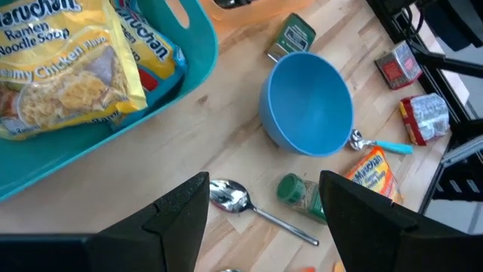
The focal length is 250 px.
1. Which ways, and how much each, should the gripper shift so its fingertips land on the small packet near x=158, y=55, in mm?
Left 102 millimeters / up 50 millimeters / forward 180 millimeters
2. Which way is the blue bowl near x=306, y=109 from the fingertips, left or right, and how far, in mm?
Right 92 millimeters
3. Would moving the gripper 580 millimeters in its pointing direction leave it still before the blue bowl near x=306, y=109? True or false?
False
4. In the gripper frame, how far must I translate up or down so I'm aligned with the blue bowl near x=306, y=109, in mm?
Down 39 millimeters
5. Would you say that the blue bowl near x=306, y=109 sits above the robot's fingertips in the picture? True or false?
True
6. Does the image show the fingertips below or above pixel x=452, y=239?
Above
